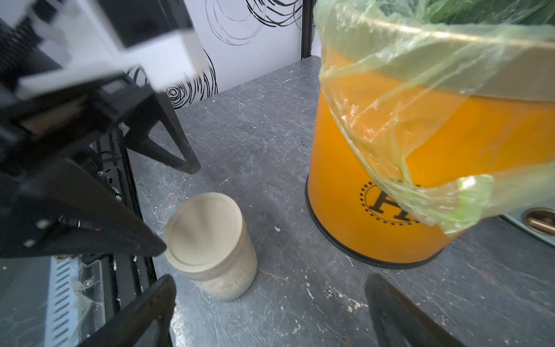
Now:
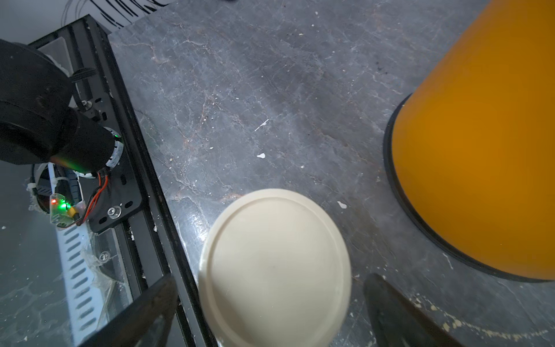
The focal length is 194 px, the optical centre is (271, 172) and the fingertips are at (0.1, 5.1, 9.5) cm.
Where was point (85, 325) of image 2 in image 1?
[57, 344]
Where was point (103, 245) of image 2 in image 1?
[88, 275]
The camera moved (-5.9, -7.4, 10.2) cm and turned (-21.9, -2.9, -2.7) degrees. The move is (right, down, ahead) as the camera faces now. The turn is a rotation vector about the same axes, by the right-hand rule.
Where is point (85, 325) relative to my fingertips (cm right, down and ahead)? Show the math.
Same point in image 1: (57, 344)
Lens distortion: small
Corrected for the turn = (57, 344) rotated by (21.9, 2.9, 2.7) degrees = (111, 230)
Shift in y = 230 - 325 = -95 px
Pixels from centre = 230 - 172 = 58 px
Depth = (focal length * move down - pixels from centre * move ahead) / shift = (194 * (-7.4) - 58 * 10.2) / (-95) = (-1435.6 - 591.6) / (-95) = -2027.2 / (-95) = 21.3 cm
Right of the camera: about -20.5 cm
Down from the camera: about 15.7 cm
Offset = (right, down, depth) - fingertips = (-20.5, 15.7, 21.3) - (0.1, 5.1, 9.5) = (-20.6, 10.6, 11.8) cm
If I closed now, would that point be between the fingertips? no
